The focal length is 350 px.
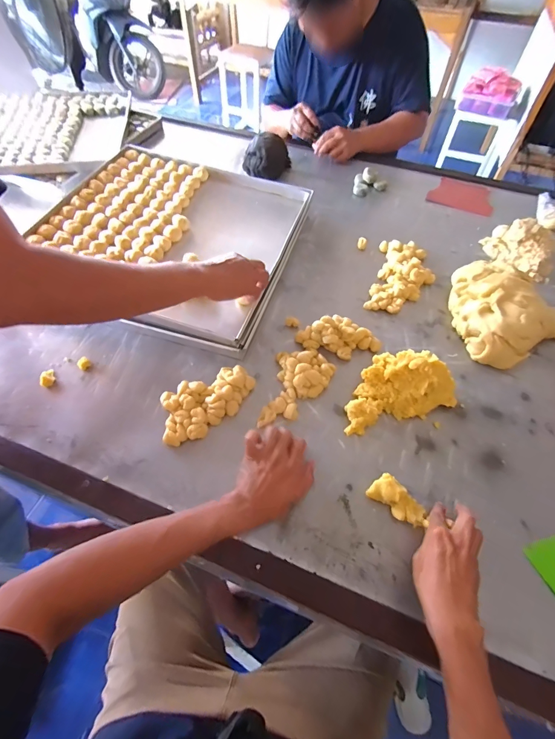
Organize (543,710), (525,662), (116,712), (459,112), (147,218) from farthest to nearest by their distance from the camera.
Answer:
(459,112) > (543,710) > (147,218) > (116,712) > (525,662)

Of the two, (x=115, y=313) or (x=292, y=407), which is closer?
(x=115, y=313)

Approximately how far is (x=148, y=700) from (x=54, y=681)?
2.331ft

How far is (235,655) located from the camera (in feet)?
3.02

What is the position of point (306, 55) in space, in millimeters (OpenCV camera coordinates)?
(92, -989, 1098)

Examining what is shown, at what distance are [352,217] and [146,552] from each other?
2.947 ft

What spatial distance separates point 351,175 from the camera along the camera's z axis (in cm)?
103.1

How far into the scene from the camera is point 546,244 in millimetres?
788

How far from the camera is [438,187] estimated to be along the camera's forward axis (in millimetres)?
1012

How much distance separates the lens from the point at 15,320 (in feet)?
1.29

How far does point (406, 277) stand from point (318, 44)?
77.5 centimetres

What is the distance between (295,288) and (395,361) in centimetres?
29.2

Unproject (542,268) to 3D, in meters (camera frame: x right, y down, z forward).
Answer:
(0.598, -0.227, 0.787)

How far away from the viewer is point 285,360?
2.042 ft

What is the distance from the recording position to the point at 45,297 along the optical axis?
1.311ft

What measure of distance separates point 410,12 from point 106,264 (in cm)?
117.7

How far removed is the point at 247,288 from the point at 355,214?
0.52m

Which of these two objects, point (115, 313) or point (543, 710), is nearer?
point (115, 313)

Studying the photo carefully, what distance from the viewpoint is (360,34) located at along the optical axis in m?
0.99

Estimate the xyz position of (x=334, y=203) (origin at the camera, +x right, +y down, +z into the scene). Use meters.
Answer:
(0.159, -0.462, 0.970)

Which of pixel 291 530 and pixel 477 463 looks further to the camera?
pixel 477 463

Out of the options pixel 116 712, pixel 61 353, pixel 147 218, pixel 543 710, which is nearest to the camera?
pixel 116 712

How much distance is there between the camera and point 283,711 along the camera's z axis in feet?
1.52
